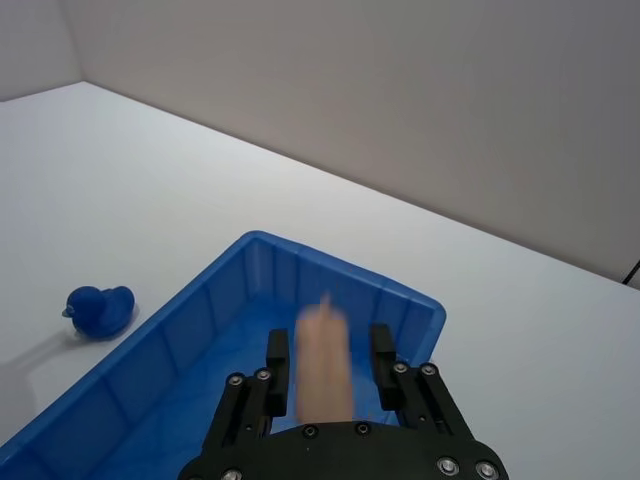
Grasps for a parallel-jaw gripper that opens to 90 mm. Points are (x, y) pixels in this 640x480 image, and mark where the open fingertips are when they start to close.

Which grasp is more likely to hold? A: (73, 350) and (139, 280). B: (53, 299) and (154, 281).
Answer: A

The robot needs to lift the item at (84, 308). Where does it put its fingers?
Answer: [[53, 343], [147, 284]]

